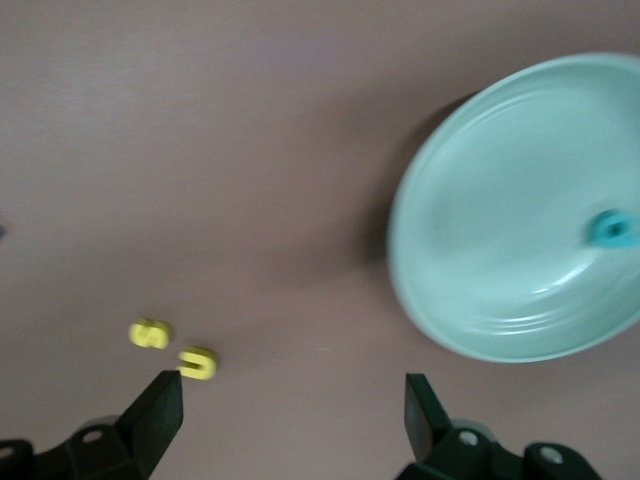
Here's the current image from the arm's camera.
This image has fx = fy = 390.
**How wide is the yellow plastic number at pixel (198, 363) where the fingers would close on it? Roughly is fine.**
The real width of the yellow plastic number at pixel (198, 363) is roughly 3 centimeters.

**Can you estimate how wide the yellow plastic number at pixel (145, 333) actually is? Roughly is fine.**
From the image, the width of the yellow plastic number at pixel (145, 333) is estimated at 2 centimeters.

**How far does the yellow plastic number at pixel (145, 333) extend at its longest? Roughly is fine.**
Physically, the yellow plastic number at pixel (145, 333) is about 3 centimeters in length.

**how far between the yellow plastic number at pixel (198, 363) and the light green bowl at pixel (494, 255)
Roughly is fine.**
A straight line from the yellow plastic number at pixel (198, 363) to the light green bowl at pixel (494, 255) would be 23 centimeters long.

